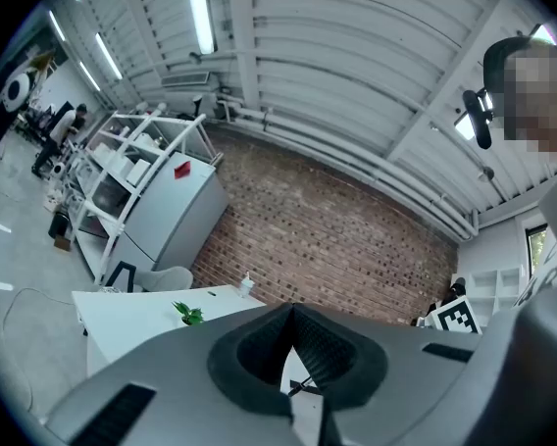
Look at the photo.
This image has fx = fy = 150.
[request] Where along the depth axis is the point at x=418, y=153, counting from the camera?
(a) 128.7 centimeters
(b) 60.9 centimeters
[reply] a
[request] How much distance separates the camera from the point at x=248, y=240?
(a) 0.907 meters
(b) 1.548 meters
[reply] b
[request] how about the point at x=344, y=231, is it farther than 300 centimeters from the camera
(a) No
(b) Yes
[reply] a
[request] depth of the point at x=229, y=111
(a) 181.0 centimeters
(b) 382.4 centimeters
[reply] a
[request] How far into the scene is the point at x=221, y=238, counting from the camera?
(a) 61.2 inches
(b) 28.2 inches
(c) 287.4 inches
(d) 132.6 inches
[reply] a
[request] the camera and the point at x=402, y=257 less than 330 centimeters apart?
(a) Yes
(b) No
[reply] a
